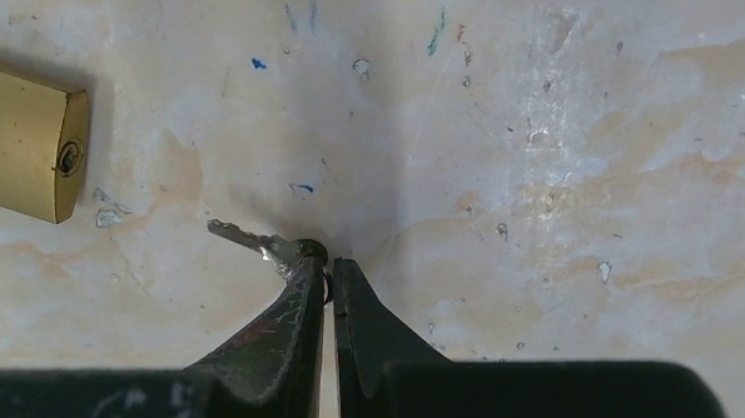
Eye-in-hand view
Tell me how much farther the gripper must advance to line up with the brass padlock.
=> 1.4 cm
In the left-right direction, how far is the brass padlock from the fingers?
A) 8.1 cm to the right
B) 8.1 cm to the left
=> B
